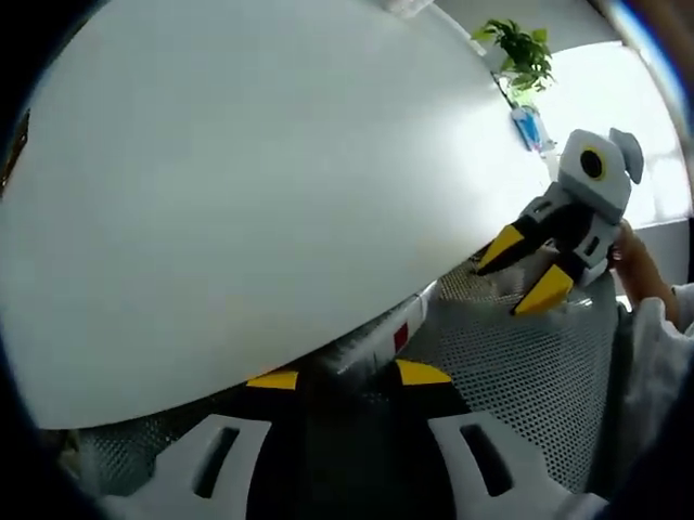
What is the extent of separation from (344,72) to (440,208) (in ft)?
0.395

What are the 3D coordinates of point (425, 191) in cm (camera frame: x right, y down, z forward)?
(5.1, -4.7, 14.7)

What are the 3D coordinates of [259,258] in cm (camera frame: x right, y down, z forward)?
(-3.6, -0.1, 8.5)

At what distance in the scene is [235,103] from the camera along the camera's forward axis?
80mm

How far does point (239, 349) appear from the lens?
0.076 metres

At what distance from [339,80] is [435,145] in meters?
0.093

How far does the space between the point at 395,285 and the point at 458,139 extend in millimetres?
175

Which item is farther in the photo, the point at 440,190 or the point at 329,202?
the point at 440,190

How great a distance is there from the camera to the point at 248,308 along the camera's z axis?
8.1cm

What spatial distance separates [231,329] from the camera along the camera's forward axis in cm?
7.6

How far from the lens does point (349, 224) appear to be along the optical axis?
0.360 feet

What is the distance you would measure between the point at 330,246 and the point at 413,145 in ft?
0.336

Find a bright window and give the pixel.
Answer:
(618,119)

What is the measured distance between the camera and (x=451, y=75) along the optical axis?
0.237m

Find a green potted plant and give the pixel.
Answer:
[518, 49]

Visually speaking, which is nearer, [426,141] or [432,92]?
[426,141]

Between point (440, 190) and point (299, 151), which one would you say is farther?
point (440, 190)

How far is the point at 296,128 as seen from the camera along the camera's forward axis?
0.097m

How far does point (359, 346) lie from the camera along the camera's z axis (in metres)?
0.104
